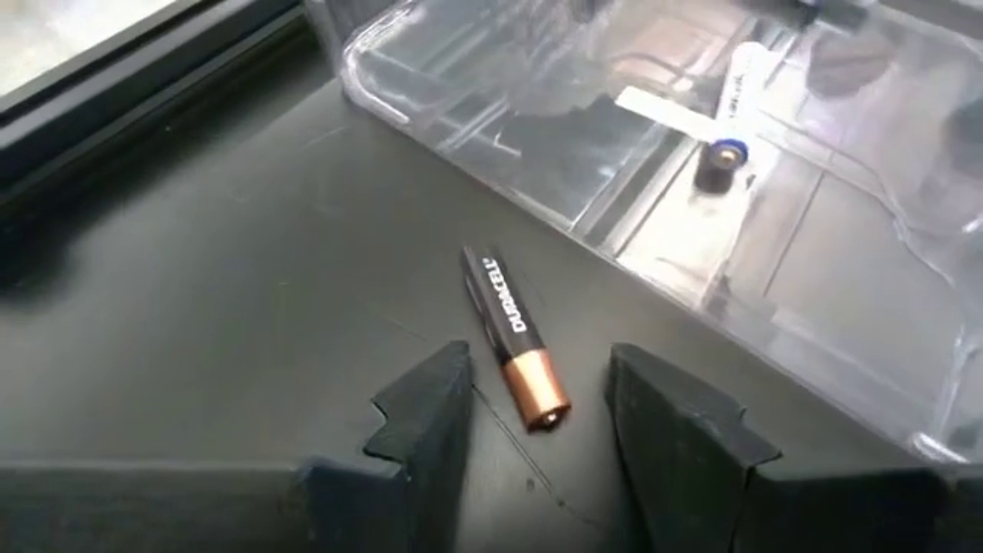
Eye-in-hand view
From the lens, the copper-tipped battery is about 10.8 centimetres away.
In the real world, the longest dimension of the copper-tipped battery is about 4.5 centimetres.
